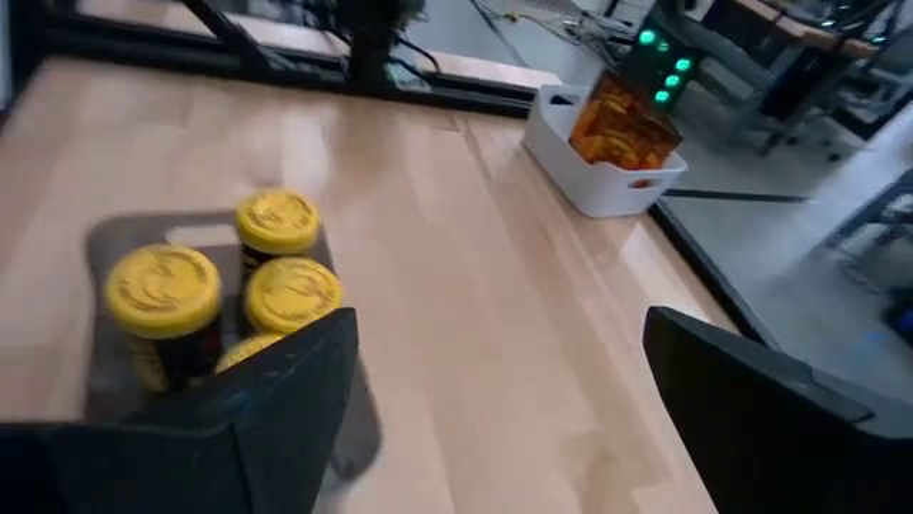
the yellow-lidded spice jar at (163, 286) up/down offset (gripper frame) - down: 1.6 inches
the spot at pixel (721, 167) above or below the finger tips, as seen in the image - above
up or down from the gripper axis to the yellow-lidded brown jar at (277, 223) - down
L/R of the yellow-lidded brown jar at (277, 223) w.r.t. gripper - left
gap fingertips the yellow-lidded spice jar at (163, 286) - 7.8 inches
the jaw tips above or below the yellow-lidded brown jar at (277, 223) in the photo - below
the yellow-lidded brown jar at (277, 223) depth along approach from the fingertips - 6.9 inches
